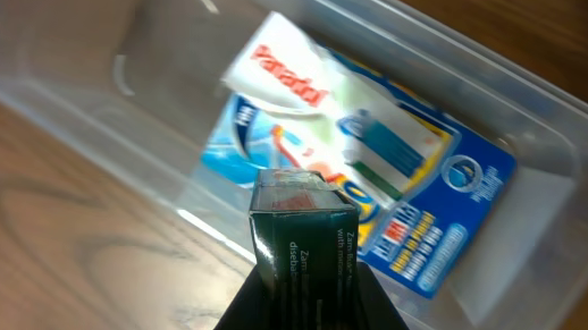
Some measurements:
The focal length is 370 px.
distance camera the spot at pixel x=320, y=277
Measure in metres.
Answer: 0.073 metres
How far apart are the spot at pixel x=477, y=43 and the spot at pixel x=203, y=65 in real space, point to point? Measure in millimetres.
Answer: 194 millimetres
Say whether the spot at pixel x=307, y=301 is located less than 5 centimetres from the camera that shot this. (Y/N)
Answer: N
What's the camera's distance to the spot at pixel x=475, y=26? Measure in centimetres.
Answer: 23.7 centimetres
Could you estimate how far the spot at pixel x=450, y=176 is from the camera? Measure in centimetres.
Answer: 22.0 centimetres
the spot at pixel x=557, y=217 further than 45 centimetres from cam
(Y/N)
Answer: N
